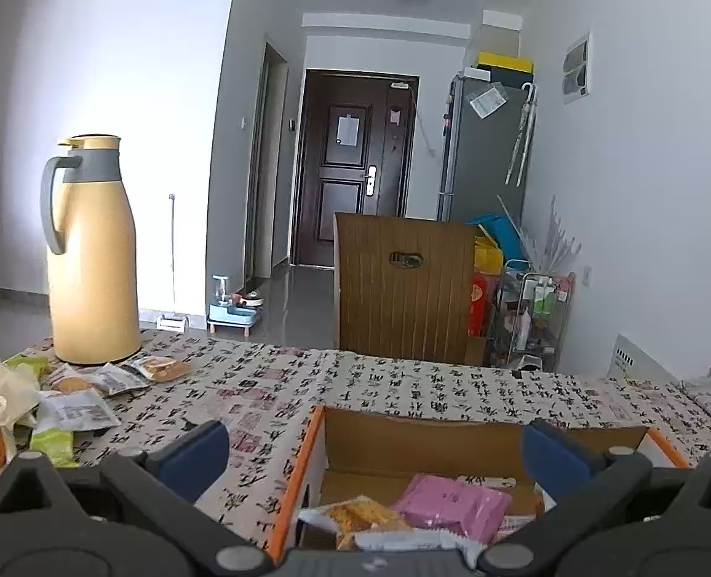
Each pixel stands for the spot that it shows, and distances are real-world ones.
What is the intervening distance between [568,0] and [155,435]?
2.842 metres

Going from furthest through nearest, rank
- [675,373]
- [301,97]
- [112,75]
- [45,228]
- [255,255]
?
[301,97]
[255,255]
[112,75]
[675,373]
[45,228]

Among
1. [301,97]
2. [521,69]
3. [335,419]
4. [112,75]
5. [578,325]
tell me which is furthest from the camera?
[301,97]

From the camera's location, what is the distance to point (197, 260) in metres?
2.747

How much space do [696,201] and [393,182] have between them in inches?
149.80

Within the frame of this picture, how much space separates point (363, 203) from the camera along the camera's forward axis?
188.00 inches

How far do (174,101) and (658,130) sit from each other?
2.560m

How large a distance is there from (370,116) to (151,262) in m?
2.836

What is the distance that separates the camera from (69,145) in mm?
504

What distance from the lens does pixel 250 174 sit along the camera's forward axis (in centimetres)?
341.5

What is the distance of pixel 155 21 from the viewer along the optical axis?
7.857 ft

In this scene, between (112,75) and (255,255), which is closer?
(112,75)

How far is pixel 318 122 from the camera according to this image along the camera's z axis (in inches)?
181.87

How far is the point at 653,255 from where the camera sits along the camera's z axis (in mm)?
1295

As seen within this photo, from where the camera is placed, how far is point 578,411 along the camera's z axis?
0.554m

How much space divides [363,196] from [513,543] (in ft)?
15.791

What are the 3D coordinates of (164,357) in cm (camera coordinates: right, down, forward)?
(-26.5, 9.3, 59.5)

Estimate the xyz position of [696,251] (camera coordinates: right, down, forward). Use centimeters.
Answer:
(96.8, -11.9, 104.7)

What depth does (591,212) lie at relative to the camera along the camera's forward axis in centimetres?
183.3

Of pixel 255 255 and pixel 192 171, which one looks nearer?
pixel 192 171

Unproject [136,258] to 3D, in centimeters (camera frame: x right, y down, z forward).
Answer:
(-31.6, -4.6, 61.0)

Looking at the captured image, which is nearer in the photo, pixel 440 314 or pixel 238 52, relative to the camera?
pixel 440 314

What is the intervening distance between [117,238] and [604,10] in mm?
2183
